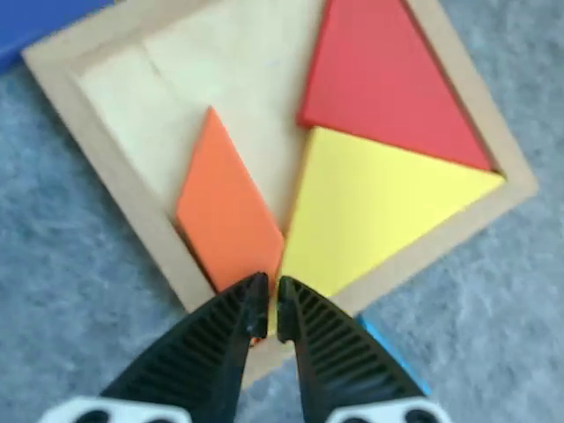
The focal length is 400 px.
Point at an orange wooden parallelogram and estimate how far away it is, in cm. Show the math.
Location: (226, 216)
Edges: (180, 231), (257, 190)
Apparent size = √((257 - 180)² + (231 - 190)²) = 87 px
Real size ≈ 2.5 cm
Distance = focal length · real size / apparent size = 400 · 2.5 / 87 = 11.5 cm
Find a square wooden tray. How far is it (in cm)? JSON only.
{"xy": [175, 70], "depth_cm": 11.8}
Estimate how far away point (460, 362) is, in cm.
14.1
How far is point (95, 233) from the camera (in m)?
0.12
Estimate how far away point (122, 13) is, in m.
0.11
